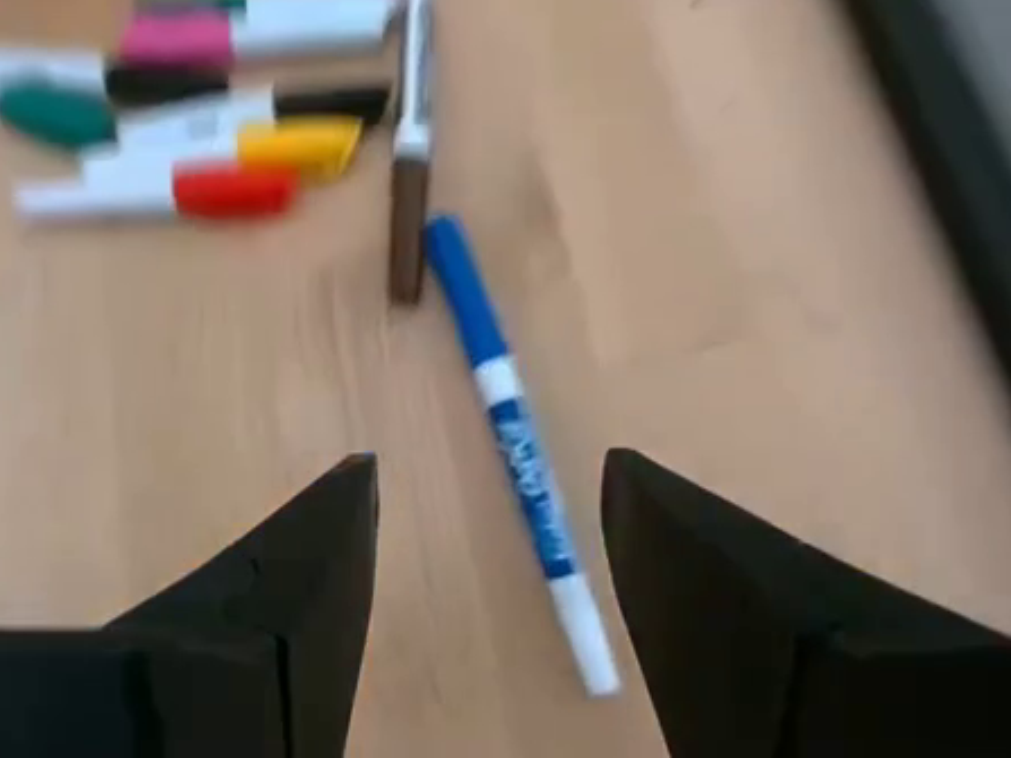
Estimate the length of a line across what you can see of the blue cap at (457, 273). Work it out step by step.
True span ≈ 4.7 cm
Endpoints: (436, 216), (488, 359)
Span in the image = √((488 - 436)² + (359 - 216)²) = 152 px
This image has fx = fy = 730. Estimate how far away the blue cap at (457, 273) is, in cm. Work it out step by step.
Distance = focal length · true span / span in the image = 730 · 4.7 / 152 = 22.6 cm
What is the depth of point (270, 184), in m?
0.22
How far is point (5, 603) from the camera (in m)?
0.20
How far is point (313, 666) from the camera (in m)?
0.07
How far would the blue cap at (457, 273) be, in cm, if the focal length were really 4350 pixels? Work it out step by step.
Distance = focal length · true span / span in the image = 4350 · 4.7 / 152 = 134.5 cm
